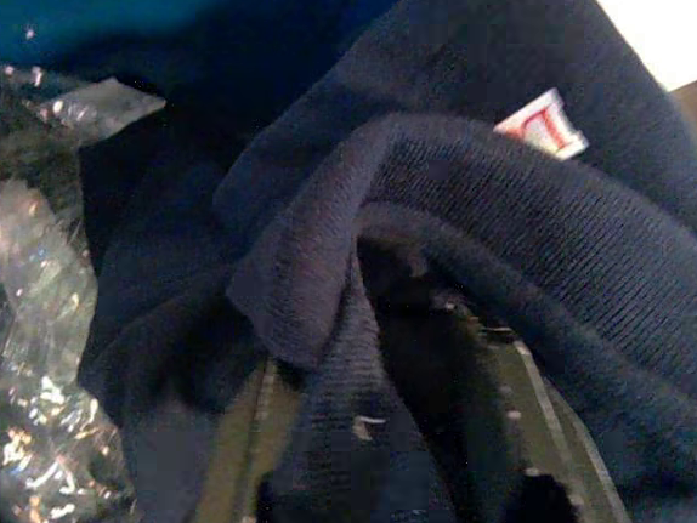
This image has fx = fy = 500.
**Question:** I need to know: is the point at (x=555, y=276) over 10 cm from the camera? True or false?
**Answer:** false

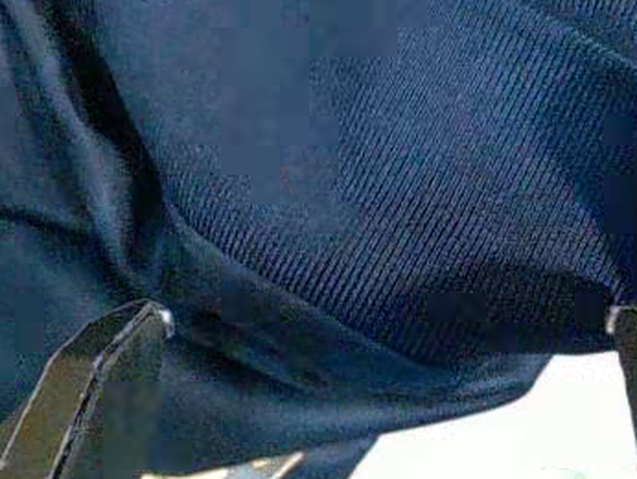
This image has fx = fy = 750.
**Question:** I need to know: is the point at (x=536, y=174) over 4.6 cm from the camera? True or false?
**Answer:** true

